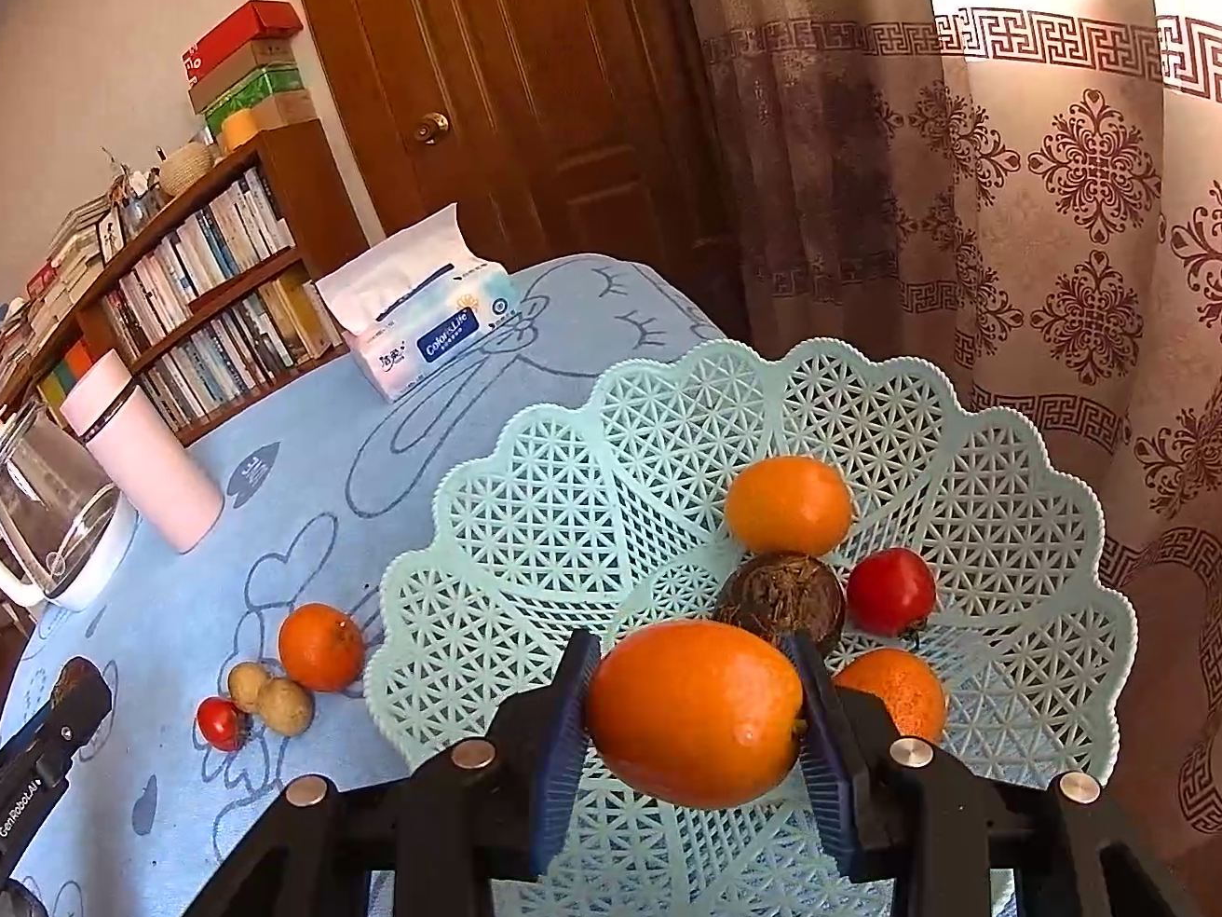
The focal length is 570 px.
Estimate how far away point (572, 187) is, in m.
1.085
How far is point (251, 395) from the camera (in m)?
1.091
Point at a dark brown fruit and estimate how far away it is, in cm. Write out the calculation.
Pixel: (773, 596)
Edge pixels: (732, 575), (843, 622)
Size in pixels = sqrt((843 - 732)^2 + (622 - 575)^2) = 121 px
Physical size: about 3.8 cm
Depth = focal length * physical size / size in pixels = 570 * 3.8 / 121 = 17.9 cm
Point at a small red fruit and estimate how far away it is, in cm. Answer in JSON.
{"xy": [891, 588], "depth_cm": 16.8}
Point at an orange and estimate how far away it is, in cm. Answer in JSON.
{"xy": [690, 705], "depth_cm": 8.8}
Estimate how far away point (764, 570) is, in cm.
17.8
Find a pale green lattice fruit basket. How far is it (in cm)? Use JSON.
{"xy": [591, 520], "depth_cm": 21.9}
